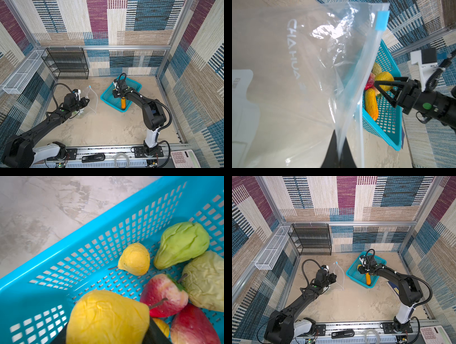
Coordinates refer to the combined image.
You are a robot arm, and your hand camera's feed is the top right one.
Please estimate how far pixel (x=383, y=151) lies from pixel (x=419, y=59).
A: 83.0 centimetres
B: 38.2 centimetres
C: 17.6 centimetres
B
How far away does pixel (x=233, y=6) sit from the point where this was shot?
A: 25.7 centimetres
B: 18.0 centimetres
B
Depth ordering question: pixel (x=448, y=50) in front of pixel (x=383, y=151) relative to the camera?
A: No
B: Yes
A
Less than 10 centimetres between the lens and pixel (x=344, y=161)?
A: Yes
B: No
A
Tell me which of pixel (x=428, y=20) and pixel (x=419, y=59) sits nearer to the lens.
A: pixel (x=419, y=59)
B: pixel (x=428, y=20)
A
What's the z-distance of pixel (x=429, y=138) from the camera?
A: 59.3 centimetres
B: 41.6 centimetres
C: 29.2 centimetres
A
